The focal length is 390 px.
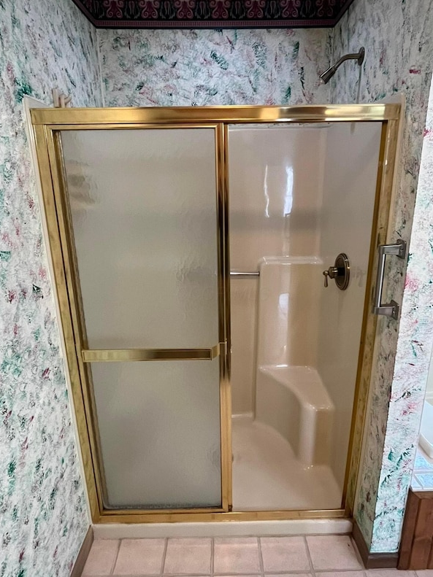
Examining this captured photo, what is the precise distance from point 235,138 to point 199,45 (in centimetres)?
46

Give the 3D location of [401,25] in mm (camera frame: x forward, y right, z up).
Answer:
(1167, 556, 793)

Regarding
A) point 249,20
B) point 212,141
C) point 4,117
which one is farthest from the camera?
point 249,20

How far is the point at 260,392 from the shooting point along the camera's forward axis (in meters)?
2.22

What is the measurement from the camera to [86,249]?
1327 mm

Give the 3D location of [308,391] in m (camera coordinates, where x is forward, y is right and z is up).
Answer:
(1.99, 0.48, -0.53)

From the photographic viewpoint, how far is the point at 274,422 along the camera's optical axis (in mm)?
2176

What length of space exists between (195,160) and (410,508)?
143 centimetres

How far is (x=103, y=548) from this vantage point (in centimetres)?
158

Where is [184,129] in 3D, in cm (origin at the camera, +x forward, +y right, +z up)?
(121, -10, 49)

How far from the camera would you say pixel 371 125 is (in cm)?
130

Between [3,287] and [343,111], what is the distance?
1087 millimetres

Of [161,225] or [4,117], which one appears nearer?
[4,117]

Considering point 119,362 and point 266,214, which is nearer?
point 119,362

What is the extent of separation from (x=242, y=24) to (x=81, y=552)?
7.82ft

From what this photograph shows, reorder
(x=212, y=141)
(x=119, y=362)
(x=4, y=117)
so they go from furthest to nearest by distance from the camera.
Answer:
(x=119, y=362) > (x=212, y=141) > (x=4, y=117)

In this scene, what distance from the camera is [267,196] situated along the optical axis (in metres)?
2.05

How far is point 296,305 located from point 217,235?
1012 millimetres

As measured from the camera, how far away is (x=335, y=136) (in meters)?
1.80

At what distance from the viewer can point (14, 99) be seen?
1.09 meters

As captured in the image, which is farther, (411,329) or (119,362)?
(119,362)

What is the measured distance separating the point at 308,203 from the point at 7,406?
65.2 inches

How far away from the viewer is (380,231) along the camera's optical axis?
1.28 metres
